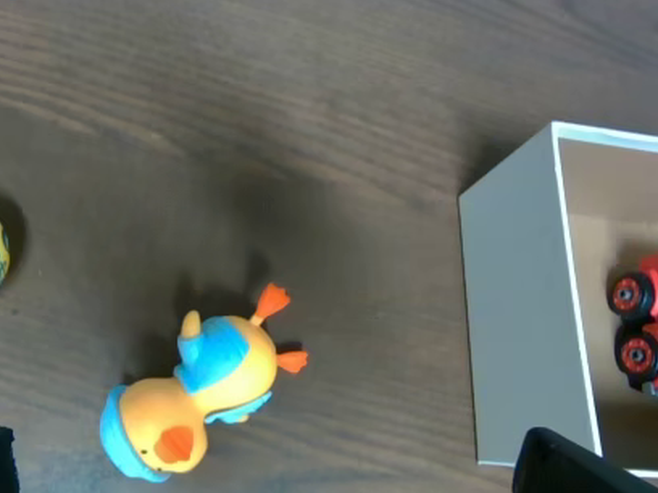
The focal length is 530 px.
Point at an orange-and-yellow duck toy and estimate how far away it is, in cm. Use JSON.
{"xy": [160, 410], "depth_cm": 25.8}
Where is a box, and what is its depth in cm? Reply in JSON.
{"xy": [600, 197], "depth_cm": 36.6}
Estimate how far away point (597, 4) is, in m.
0.473
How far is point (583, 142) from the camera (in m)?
0.298
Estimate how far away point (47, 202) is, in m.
0.329
